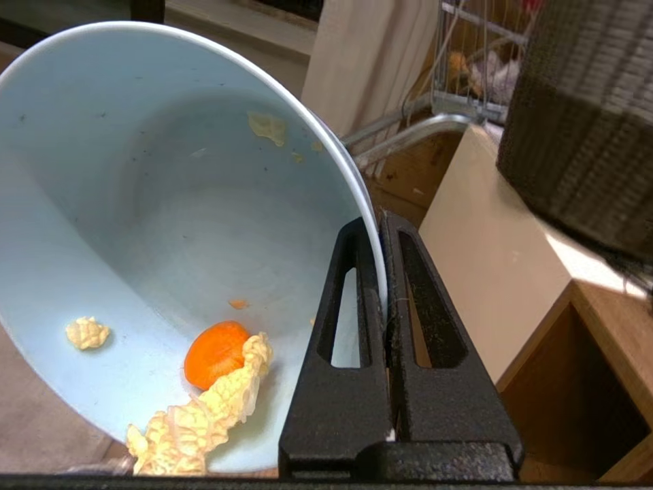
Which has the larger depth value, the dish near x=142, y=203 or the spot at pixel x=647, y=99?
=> the spot at pixel x=647, y=99
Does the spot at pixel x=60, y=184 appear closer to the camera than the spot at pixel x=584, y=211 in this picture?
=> yes
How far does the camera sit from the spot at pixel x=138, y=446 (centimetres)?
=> ~13.8 cm
